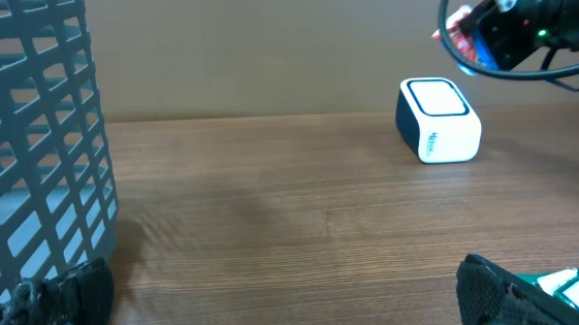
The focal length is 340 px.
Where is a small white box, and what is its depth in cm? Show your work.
Position in the image: (438, 123)
Edge pixels: (396, 122), (478, 118)
Size in pixels = √((478 − 396)² + (122 − 118)²) = 82 px
Physical size ≈ 11.6 cm
Distance from the camera = focal length × physical size / size in pixels = 340 × 11.6 / 82 = 48.1 cm
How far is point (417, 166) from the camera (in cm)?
46.4
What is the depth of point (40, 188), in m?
0.20
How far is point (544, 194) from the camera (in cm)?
40.7
